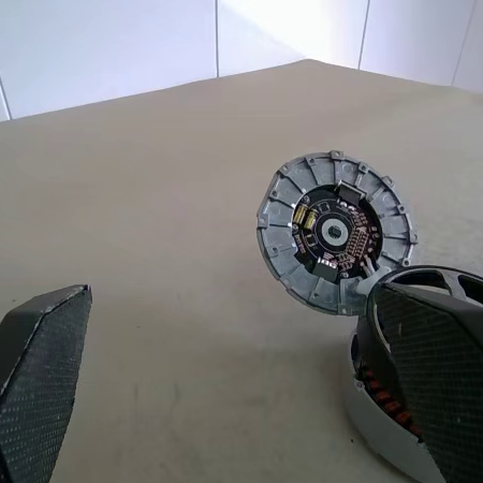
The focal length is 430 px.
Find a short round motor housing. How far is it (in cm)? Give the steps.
Location: (335, 230)
Edge pixels: (281, 281), (383, 177)
Size in the image = sqrt((383 - 281)**2 + (281 - 177)**2) = 146 px
Actual size ~ 7.3 cm
Distance from the camera = focal length * actual size / size in the image = 430 * 7.3 / 146 = 21.5 cm
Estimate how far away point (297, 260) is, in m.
0.21
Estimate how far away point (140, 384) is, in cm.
21.7
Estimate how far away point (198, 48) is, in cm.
76.1
